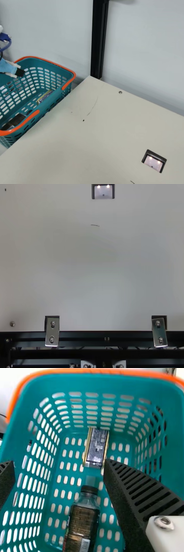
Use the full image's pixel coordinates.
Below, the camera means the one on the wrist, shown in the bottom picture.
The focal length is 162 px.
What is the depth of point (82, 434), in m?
0.452
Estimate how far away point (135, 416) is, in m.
0.336
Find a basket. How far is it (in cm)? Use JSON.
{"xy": [30, 533], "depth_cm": 35.2}
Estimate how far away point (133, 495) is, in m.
0.091
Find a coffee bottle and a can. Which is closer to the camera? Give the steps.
Coffee bottle: at (82, 527), depth ≈ 32.7 cm
Can: at (96, 447), depth ≈ 38.5 cm
Compare the depths: 32.7 < 38.5
Closer to the camera: coffee bottle
